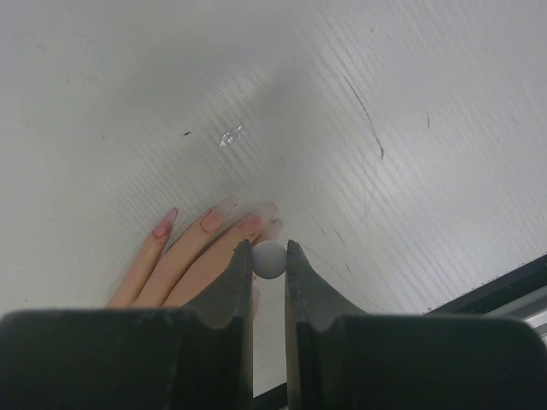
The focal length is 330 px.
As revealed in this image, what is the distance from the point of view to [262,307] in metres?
0.22

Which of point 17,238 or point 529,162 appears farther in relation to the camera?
point 17,238

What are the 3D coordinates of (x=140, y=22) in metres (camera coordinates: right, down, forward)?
(-0.067, -0.093, 0.164)

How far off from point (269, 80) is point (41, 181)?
0.15m

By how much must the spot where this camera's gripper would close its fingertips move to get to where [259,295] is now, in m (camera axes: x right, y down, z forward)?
(-0.009, 0.039, 0.068)

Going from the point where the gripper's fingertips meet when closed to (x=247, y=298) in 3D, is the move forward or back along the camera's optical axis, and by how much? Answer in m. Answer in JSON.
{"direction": "back", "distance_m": 0.061}

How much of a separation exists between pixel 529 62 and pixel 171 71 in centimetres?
17.8

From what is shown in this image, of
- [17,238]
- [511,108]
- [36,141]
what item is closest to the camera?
[511,108]

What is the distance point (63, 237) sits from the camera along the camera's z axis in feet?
0.69

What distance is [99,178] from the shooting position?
195 mm

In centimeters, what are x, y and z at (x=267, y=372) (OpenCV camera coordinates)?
(-0.5, 12.1, 24.5)

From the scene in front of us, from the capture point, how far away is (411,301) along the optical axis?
21.5 cm

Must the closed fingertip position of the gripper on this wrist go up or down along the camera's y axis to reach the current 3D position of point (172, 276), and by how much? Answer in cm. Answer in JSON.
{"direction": "down", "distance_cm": 2.2}

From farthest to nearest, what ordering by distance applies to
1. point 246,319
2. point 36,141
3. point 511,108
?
1. point 36,141
2. point 511,108
3. point 246,319

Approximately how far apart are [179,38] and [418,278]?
0.19 metres

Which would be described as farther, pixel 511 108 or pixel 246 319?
pixel 511 108

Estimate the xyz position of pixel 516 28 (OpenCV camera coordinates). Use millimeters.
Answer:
(114, -85, 156)

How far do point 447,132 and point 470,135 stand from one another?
0.01 meters

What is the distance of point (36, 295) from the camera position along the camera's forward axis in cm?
22.9

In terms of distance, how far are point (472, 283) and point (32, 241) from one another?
11.10 inches

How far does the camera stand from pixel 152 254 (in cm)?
19.8

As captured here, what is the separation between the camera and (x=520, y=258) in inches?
7.85

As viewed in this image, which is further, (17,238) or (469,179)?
(17,238)

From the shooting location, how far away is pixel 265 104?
17.5 cm

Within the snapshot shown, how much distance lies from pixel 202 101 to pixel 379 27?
0.313ft

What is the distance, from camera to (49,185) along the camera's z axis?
19.8cm

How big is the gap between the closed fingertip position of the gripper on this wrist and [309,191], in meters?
0.05
